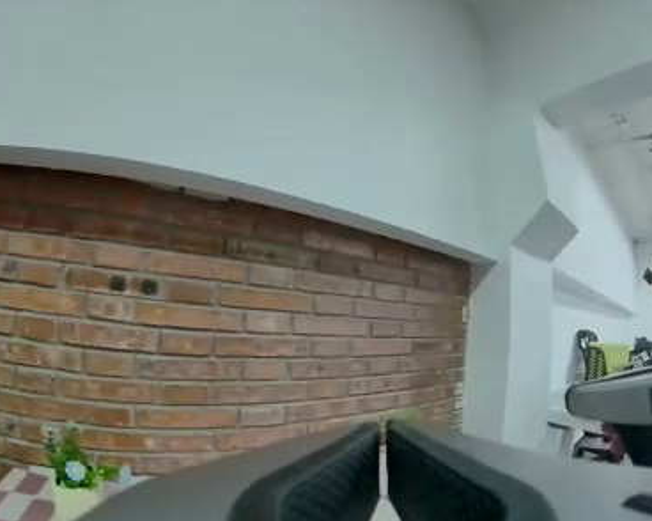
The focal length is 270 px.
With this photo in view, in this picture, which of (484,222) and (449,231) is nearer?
(449,231)

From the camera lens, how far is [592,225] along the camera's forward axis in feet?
5.269

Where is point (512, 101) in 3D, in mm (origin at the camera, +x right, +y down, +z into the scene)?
(755, -711, 901)

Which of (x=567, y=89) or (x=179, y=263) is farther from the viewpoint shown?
(x=567, y=89)

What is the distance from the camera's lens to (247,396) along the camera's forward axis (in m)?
0.611

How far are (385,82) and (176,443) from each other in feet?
3.757

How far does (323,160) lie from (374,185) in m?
0.149

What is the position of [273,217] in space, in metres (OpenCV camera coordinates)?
(-0.137, -0.114, 0.712)

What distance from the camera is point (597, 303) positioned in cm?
186.5

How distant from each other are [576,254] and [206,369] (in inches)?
80.92

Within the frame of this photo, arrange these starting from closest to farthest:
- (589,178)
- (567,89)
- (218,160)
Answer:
(218,160)
(567,89)
(589,178)

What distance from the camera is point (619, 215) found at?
8.103ft

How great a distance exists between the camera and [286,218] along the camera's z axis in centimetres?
72.7

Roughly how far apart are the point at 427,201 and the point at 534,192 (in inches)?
17.22

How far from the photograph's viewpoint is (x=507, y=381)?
0.746 m

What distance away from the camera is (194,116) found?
0.527m

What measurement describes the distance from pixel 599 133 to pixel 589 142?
160 millimetres

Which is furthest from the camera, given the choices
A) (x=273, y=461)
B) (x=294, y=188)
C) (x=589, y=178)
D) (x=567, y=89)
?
(x=589, y=178)

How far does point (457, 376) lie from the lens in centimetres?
90.3

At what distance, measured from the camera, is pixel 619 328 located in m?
2.384

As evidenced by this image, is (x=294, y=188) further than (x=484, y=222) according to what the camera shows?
No

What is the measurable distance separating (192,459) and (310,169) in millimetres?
743

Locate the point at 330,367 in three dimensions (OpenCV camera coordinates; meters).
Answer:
(0.006, 0.296, 0.708)
